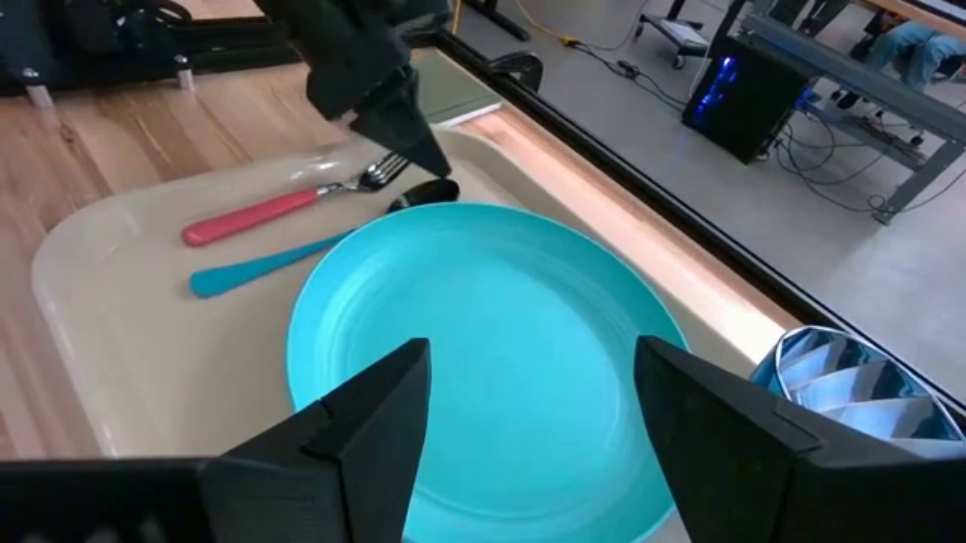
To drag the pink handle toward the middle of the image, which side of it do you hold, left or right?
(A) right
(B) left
A
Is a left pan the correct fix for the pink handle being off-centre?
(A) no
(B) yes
B
